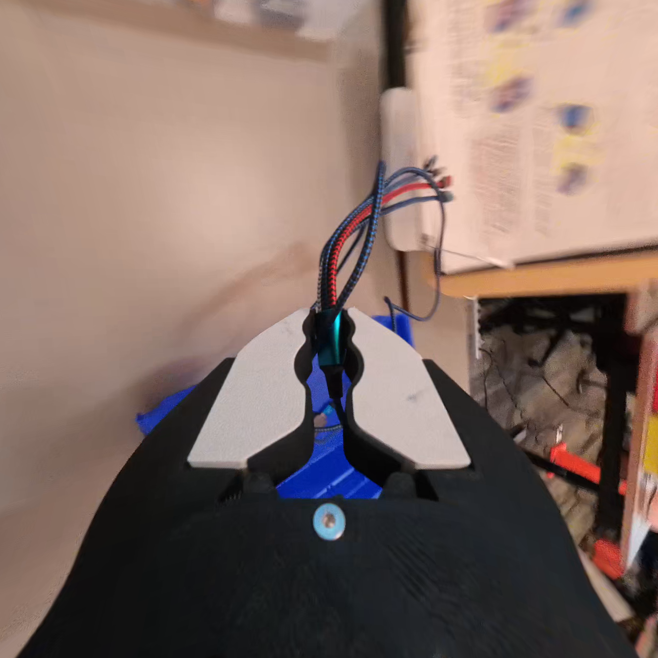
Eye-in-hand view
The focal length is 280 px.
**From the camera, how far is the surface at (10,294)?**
~23.1 centimeters

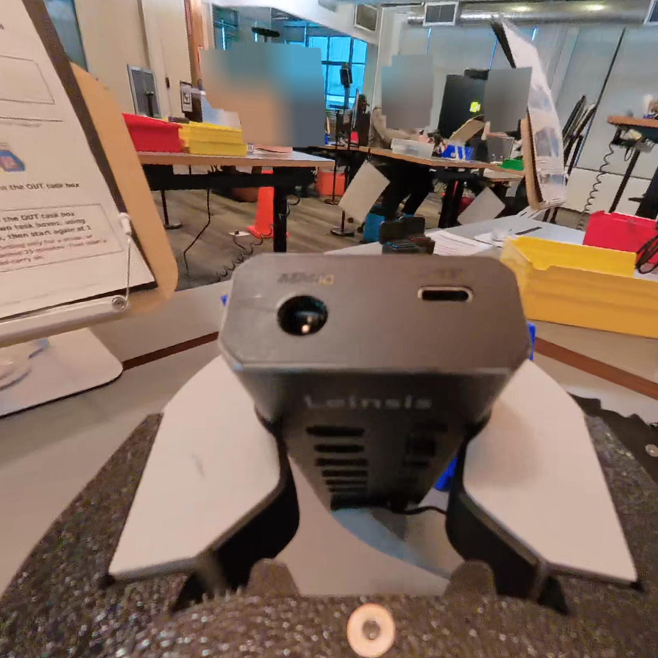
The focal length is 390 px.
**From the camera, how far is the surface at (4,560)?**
~27.2 centimeters

